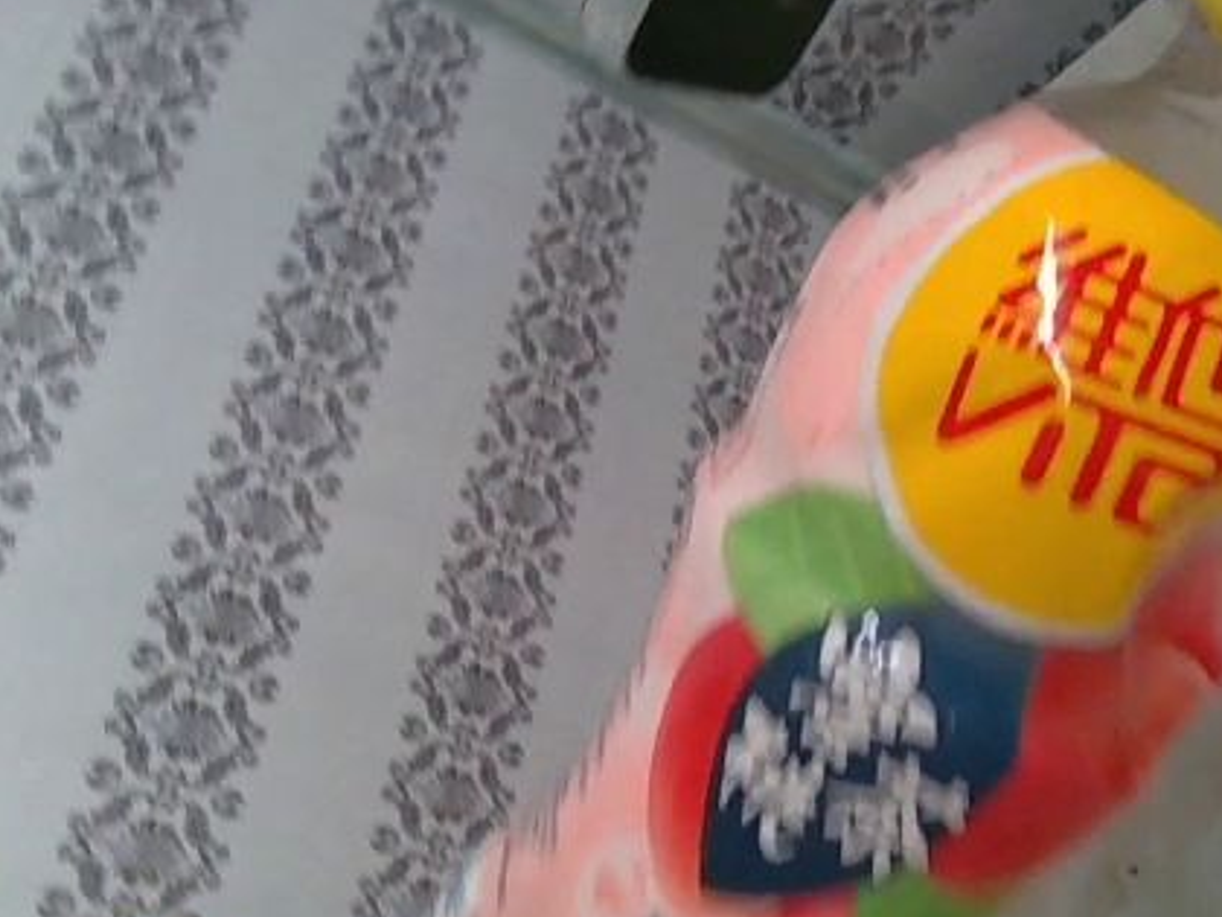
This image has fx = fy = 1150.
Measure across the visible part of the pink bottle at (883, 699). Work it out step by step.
Real size ≈ 5.5 cm
Opposite edges: (687, 524), (1058, 855)
Apparent size = √((1058 - 687)² + (855 - 524)²) = 497 px
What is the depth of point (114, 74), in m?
0.630
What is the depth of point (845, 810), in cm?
11.9
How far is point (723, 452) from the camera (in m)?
0.133
